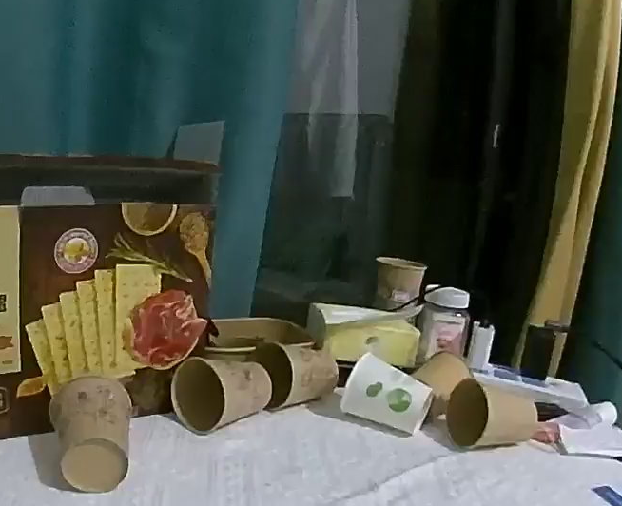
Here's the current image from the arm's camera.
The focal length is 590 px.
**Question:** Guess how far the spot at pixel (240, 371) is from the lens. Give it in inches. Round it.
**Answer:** 22 in

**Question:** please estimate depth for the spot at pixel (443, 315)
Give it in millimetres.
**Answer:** 820 mm

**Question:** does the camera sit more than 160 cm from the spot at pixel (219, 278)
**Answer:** no

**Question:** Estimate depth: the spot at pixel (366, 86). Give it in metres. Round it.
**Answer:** 1.50 m

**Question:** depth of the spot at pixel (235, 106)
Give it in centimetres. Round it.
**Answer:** 65 cm

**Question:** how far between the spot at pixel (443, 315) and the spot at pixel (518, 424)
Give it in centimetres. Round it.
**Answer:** 27 cm

